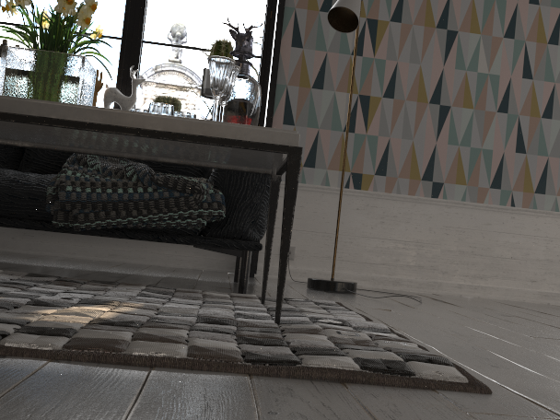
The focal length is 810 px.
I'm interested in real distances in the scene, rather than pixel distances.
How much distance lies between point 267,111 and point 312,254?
3.01 feet

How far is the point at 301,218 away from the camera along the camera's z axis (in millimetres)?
5014

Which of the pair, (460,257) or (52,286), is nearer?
(52,286)

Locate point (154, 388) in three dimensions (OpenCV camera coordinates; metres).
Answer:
(-0.18, 0.25, 1.17)

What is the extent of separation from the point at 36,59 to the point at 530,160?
12.0 feet

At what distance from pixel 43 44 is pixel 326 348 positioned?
1312 mm

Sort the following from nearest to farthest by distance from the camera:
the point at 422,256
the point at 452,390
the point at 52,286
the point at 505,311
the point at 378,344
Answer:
the point at 452,390
the point at 378,344
the point at 52,286
the point at 505,311
the point at 422,256

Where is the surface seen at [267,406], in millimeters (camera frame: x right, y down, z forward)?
(-16, 267, 1114)

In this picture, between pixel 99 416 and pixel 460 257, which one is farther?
pixel 460 257

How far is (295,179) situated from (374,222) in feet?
10.0

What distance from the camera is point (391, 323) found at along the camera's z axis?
2562mm

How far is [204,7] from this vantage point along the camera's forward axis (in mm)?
36091

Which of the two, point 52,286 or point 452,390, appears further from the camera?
point 52,286

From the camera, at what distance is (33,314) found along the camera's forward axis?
1.77 m

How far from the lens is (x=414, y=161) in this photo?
200 inches

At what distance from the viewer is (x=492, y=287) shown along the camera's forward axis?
5.07 meters

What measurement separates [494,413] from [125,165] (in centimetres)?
245

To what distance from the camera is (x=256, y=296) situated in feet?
10.1

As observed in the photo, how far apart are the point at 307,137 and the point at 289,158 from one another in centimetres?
301

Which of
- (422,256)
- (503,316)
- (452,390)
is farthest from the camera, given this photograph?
(422,256)

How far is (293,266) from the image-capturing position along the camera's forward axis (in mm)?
5003

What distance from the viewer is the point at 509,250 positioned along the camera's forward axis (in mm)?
5103

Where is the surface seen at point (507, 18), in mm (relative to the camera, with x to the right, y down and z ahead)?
(1472, -1237, 5157)
